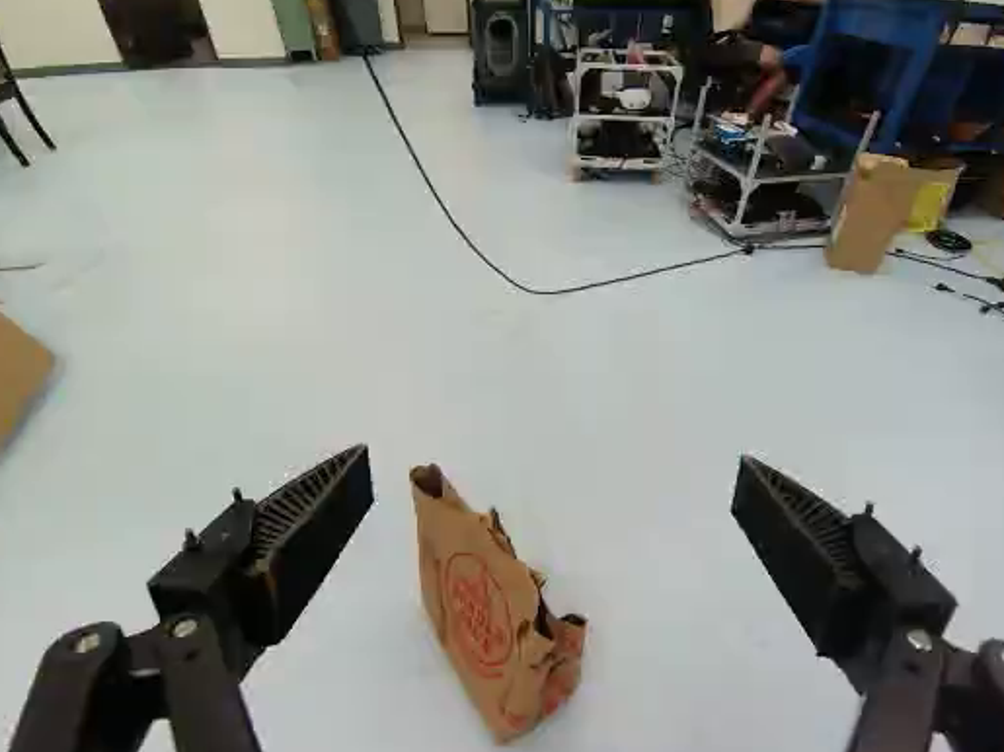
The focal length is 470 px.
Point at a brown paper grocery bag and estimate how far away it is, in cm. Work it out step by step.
Position in the image: (488, 612)
Edges: (417, 466), (554, 709)
Size in the image = √((554 - 417)² + (709 - 466)²) = 279 px
Physical size ≈ 47.7 cm
Distance = focal length × physical size / size in the image = 470 × 47.7 / 279 = 80.4 cm
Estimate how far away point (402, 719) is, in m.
0.826
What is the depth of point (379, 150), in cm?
317.4
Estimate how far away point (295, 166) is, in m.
2.944
